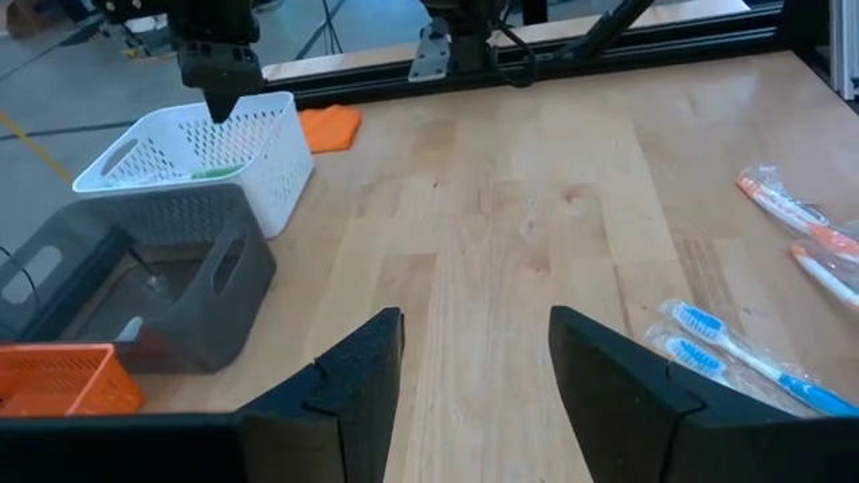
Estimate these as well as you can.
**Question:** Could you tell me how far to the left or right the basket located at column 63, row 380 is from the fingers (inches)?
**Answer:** 11.5 inches to the left.

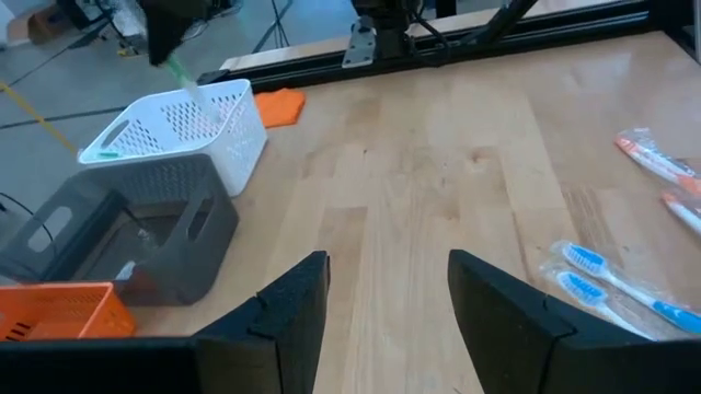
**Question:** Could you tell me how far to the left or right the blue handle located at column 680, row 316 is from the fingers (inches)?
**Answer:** 8.1 inches to the right.

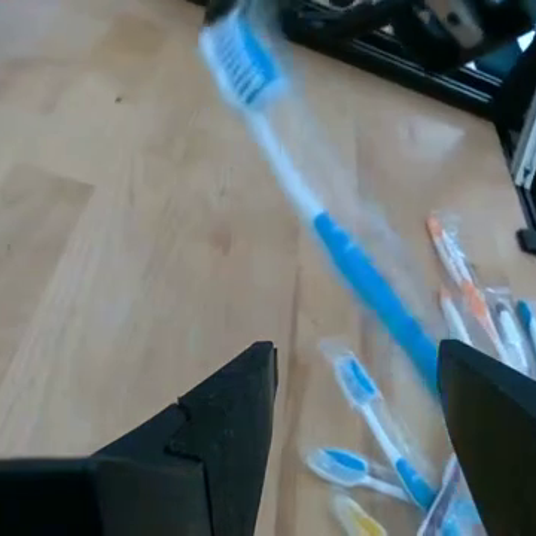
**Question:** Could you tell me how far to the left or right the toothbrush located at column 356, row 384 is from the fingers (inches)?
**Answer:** 0.7 inches to the right.

